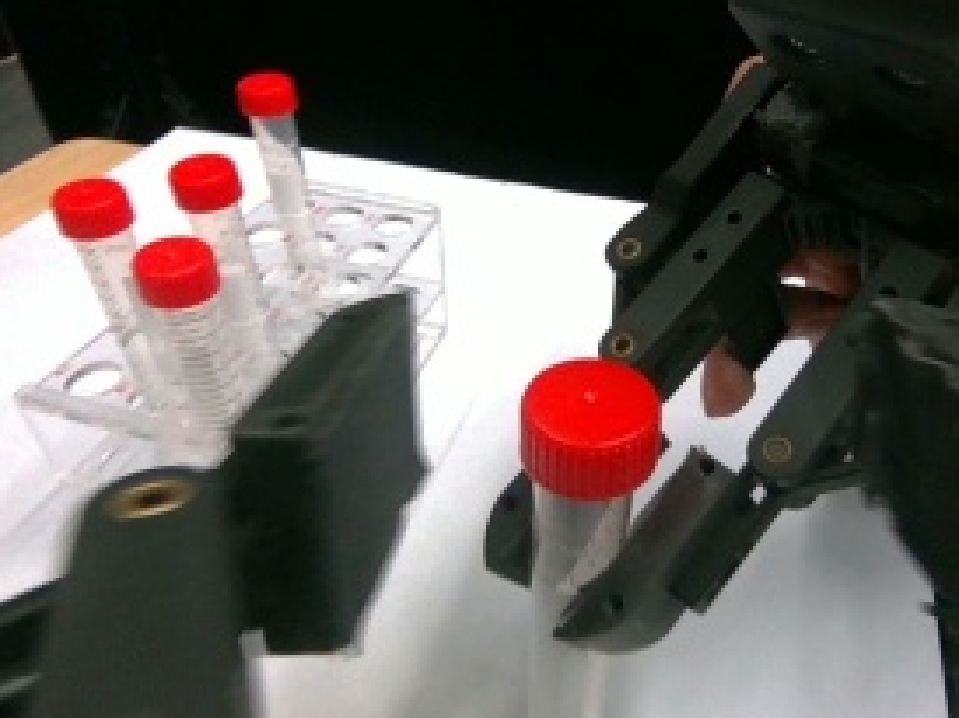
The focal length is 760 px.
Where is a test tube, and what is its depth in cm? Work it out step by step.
Position in the image: (264, 89)
Endpoints: (263, 71), (291, 261)
Size in the image = √((291 - 263)² + (261 - 71)²) = 192 px
Physical size ≈ 7.7 cm
Depth = focal length · physical size / size in the image = 760 · 7.7 / 192 = 30.5 cm
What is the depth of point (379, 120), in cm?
115.3
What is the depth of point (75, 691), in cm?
4.9
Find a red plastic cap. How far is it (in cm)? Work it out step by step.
Position in the image: (176, 278)
Endpoints: (176, 239), (176, 306)
Size in the image = 306 - 239 = 67 px
Physical size ≈ 1.9 cm
Depth = focal length · physical size / size in the image = 760 · 1.9 / 67 = 21.6 cm
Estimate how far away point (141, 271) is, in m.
0.20
